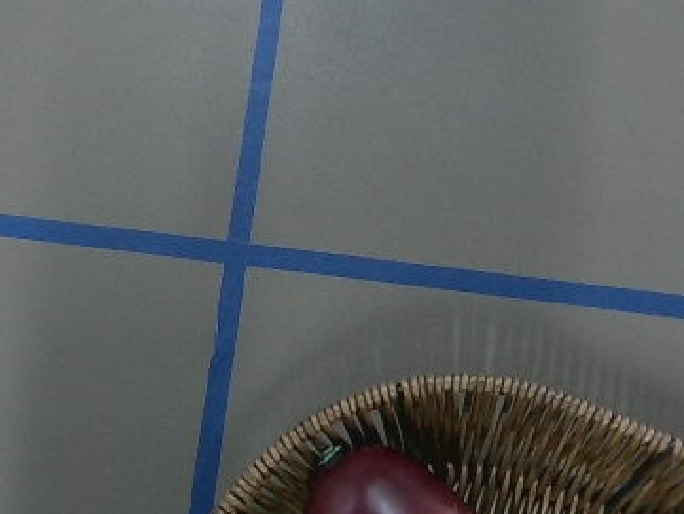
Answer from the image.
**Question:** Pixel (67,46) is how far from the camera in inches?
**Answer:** 15 inches

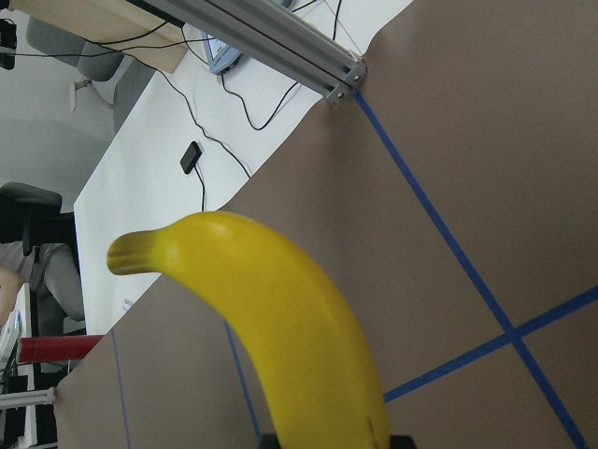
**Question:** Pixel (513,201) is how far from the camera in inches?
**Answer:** 17 inches

